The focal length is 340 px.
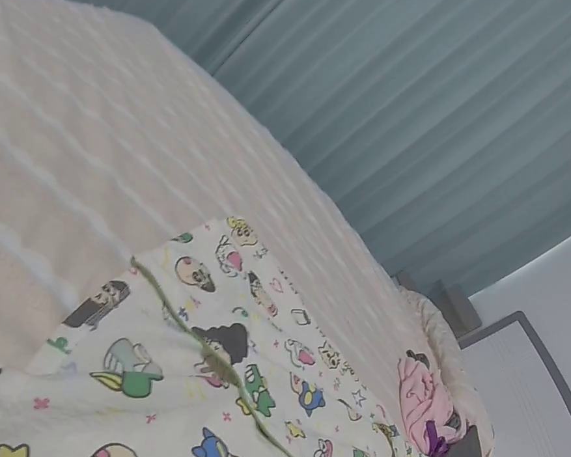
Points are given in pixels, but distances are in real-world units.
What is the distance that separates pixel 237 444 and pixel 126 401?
4.55 inches

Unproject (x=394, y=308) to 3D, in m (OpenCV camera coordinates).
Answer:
(0.369, 0.245, 1.124)

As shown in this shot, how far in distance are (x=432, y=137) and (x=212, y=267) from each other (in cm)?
149.2

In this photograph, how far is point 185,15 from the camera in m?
1.34

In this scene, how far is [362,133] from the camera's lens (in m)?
1.56

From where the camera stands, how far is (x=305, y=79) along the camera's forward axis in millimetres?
1470

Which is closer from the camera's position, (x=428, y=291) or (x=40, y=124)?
(x=40, y=124)

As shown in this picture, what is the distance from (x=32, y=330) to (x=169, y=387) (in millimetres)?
85

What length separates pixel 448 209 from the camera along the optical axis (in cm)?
168.3

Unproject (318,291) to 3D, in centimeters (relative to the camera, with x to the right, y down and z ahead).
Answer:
(5.7, 10.3, 57.2)

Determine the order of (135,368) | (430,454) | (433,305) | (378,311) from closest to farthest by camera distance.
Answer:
1. (135,368)
2. (430,454)
3. (378,311)
4. (433,305)

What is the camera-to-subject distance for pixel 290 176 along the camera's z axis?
100.6 centimetres

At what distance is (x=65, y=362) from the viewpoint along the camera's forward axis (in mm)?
144

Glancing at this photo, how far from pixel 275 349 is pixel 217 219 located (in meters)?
0.18

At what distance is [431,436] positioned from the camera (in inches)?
22.89

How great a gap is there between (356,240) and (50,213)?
3.725 feet

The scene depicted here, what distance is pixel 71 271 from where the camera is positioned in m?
0.19

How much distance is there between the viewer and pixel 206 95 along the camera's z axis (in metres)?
0.88

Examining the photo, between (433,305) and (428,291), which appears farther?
(428,291)

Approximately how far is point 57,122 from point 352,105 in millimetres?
1381

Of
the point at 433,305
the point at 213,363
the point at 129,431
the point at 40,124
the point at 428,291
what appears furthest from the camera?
the point at 428,291

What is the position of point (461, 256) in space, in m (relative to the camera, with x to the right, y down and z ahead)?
(0.965, 0.109, 1.851)

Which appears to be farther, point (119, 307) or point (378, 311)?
point (378, 311)
